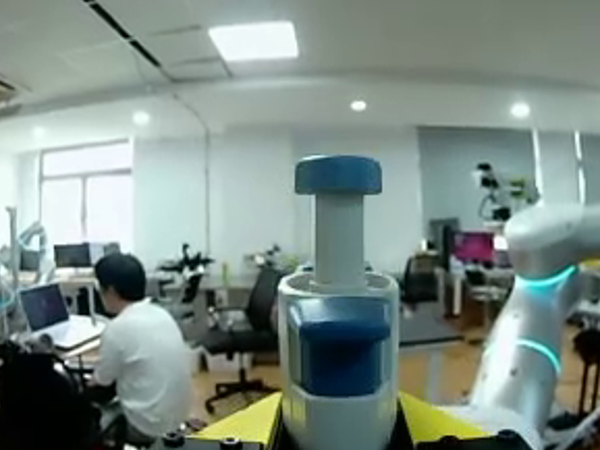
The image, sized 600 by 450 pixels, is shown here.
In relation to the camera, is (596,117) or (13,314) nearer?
(13,314)

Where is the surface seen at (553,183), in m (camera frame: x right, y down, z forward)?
(3.467, -0.590, 5.343)

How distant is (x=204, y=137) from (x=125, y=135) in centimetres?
103.5

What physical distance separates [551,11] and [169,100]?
342.7 centimetres

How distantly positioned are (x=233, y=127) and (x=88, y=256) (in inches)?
101.47

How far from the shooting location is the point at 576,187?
5.316m

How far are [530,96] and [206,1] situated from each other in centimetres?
325.9

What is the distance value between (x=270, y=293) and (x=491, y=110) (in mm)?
3345

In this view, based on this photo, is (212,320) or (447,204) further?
(447,204)

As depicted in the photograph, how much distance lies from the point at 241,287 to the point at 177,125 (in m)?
2.142

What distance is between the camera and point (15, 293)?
2.381 meters

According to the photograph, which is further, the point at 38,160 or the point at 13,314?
the point at 38,160

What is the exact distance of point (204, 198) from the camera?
5384 millimetres

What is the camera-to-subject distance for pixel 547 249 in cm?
52.3

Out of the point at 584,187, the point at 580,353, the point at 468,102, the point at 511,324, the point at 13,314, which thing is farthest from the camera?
the point at 584,187

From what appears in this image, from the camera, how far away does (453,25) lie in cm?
278.5

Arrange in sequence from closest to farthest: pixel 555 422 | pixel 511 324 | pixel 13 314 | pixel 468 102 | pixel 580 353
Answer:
pixel 511 324, pixel 555 422, pixel 13 314, pixel 580 353, pixel 468 102

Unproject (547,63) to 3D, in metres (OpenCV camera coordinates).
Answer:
(2.143, -1.450, 3.256)

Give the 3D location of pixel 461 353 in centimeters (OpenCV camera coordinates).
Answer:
(156.8, 126.3, 397.6)

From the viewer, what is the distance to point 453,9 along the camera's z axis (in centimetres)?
253.8

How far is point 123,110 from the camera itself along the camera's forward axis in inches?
164.95

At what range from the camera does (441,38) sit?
303.2 centimetres

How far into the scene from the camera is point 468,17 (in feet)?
8.636
